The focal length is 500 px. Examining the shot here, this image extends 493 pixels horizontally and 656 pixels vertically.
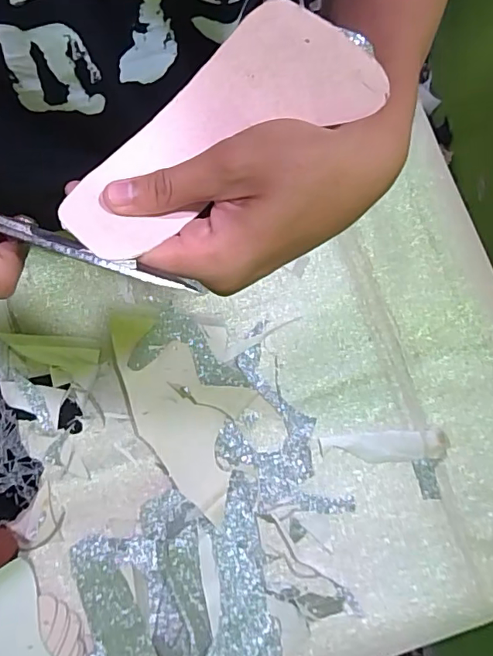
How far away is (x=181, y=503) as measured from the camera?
0.64 m

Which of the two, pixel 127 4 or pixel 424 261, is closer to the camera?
pixel 127 4

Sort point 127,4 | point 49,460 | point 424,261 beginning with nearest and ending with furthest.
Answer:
point 127,4
point 49,460
point 424,261

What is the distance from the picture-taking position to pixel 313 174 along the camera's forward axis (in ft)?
0.70

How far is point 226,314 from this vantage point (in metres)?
0.66

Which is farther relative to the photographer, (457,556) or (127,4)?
(457,556)

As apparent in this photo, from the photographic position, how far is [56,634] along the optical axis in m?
0.63

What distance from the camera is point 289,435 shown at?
67.7 cm

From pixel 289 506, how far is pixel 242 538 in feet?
0.22

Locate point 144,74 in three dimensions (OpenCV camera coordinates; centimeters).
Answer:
(-6.6, -16.5, 29.3)

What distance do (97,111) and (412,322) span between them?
524 mm

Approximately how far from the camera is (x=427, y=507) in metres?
0.71

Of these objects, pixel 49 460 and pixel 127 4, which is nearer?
pixel 127 4

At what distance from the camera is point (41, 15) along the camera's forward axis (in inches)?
8.06

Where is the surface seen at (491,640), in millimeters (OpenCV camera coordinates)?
(442, 558, 1225)

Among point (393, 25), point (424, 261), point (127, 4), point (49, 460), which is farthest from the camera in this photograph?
point (424, 261)

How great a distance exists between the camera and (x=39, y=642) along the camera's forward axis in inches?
24.25

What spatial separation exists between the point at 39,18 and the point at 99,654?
2.166 ft

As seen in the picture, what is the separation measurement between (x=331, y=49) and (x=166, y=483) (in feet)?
1.78

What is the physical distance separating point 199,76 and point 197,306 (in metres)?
0.44

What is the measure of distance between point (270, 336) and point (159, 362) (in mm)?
145

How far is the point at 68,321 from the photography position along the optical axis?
2.083 ft

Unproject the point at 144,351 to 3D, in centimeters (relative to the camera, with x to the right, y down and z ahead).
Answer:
(-13.0, 2.2, 63.1)
